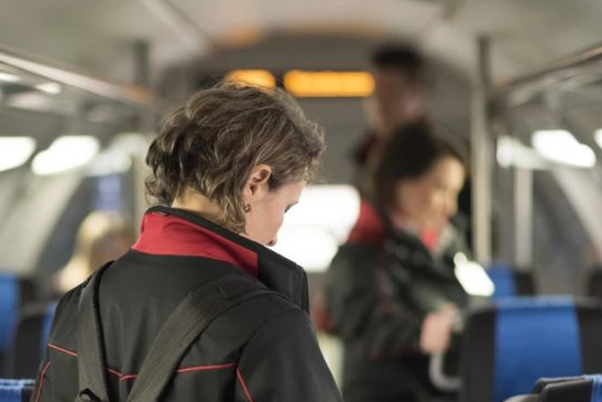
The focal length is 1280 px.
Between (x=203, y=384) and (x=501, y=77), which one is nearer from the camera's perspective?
(x=203, y=384)

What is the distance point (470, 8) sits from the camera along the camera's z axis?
8245mm

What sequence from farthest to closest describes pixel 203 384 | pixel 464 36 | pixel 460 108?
pixel 460 108, pixel 464 36, pixel 203 384

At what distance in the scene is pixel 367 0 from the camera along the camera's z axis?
9.82m

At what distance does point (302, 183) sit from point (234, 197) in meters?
0.16

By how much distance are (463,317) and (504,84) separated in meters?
3.03

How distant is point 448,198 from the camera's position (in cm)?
532

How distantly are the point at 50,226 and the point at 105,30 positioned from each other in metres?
2.14

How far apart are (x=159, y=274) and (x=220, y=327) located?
19 centimetres

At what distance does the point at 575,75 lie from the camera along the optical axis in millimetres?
5833

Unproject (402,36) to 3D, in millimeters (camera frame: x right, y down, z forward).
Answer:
(894, -1449, 11469)

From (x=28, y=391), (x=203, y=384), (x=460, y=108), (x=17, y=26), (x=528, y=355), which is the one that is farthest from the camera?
(x=460, y=108)

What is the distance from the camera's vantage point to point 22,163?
7.57 m

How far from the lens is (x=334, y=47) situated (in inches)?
485

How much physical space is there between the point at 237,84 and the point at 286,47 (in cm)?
1000

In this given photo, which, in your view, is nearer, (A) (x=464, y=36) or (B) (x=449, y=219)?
(B) (x=449, y=219)

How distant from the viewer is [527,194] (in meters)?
9.78

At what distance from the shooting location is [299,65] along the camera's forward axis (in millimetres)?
12360

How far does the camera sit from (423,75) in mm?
12260

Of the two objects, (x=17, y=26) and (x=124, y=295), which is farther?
(x=17, y=26)

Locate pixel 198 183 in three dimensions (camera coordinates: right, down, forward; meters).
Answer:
(-0.18, -0.03, 2.29)

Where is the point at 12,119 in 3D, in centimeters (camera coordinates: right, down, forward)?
(-146, -41, 648)

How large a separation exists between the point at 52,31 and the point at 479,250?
183 inches
